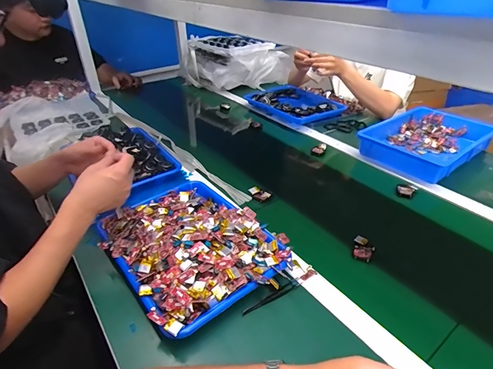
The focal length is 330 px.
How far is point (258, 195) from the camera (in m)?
0.779
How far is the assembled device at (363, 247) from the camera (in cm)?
62.8
